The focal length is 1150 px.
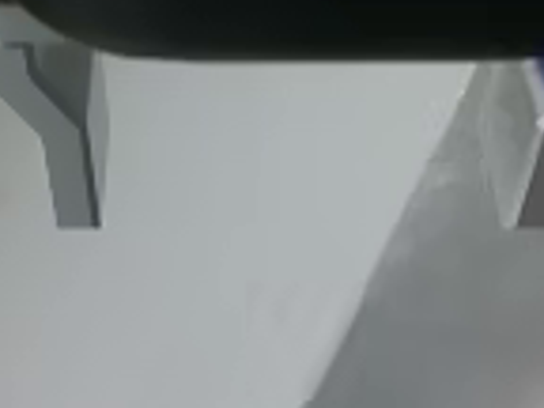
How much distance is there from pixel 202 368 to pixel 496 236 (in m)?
0.858

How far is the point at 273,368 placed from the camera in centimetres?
102.8

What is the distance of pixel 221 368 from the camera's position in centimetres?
105.3

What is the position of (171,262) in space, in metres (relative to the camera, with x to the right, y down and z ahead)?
(-0.100, 0.058, 1.140)

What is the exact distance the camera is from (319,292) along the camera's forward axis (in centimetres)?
104.3

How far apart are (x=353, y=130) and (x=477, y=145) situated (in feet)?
2.894

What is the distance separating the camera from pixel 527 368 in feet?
0.681

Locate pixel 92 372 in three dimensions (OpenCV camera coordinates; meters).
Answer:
(-0.175, 0.164, 1.120)

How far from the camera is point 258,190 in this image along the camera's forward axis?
113.2 cm

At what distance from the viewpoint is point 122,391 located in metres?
1.092

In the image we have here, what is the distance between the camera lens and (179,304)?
3.639ft

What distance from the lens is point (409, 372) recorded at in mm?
217

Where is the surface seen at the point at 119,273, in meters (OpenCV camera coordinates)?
(-0.156, 0.071, 1.165)

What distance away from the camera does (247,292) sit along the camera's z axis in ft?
3.543

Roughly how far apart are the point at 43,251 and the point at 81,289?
82 mm
